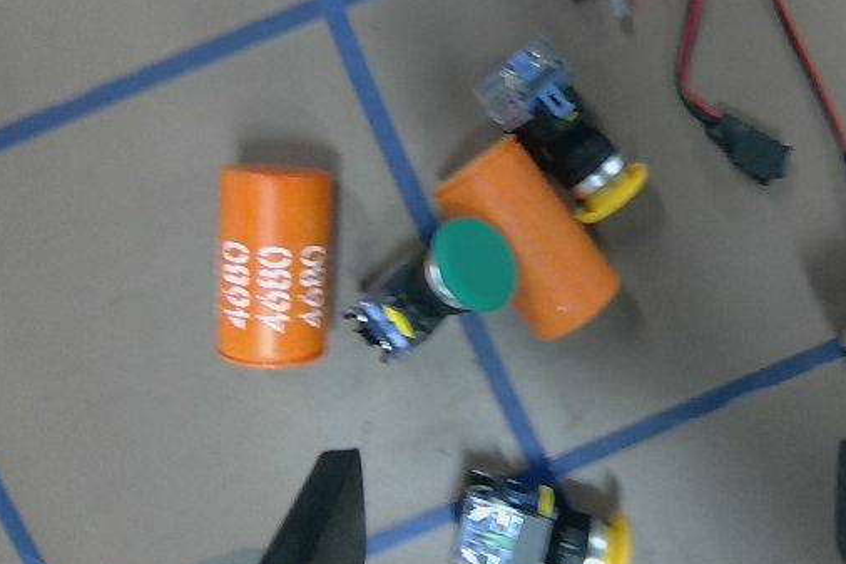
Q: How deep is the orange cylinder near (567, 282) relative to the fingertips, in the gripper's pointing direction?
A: around 17.6 cm
